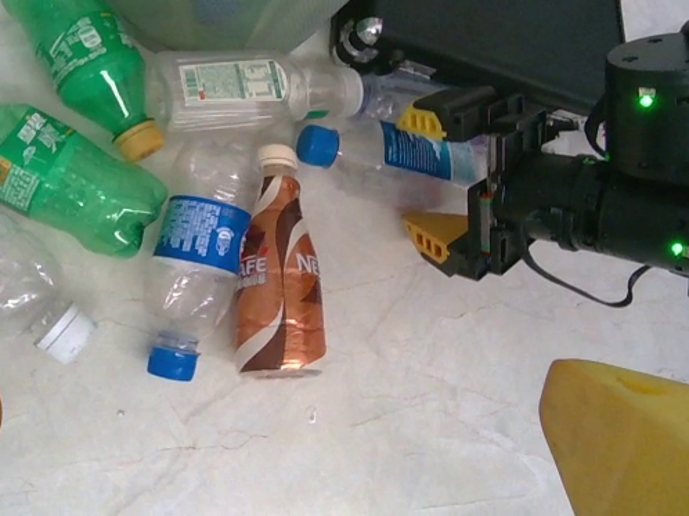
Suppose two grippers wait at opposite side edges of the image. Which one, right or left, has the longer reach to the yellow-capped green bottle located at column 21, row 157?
right

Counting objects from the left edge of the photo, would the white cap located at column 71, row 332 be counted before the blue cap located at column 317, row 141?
yes

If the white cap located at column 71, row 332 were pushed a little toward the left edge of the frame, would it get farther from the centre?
yes

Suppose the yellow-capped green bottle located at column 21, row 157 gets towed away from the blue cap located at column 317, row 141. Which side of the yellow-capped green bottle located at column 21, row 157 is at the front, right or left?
left

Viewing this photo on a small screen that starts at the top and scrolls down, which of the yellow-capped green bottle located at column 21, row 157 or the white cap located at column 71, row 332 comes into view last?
the white cap

